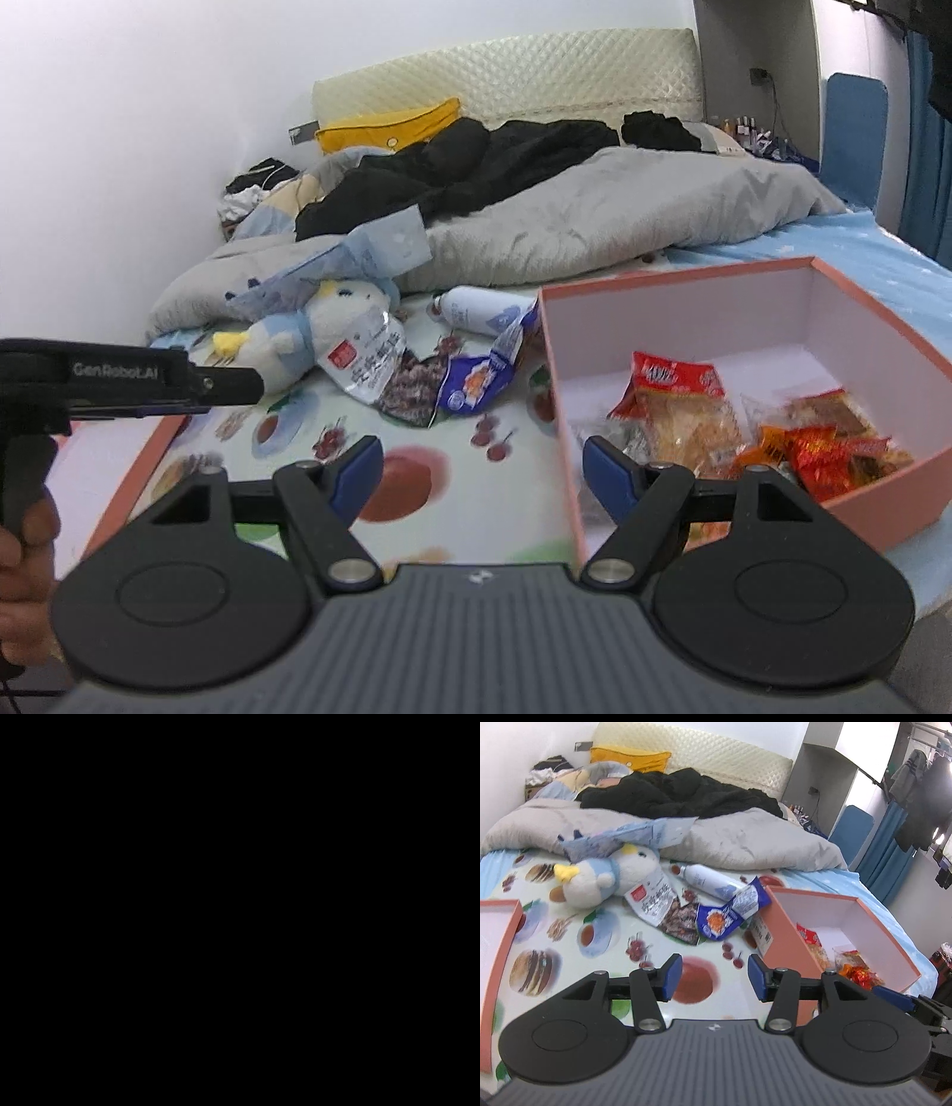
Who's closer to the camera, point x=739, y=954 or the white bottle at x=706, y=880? Point x=739, y=954
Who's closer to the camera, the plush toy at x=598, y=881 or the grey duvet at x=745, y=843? The plush toy
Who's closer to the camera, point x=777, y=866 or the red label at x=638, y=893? The red label at x=638, y=893
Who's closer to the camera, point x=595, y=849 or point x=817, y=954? Point x=595, y=849
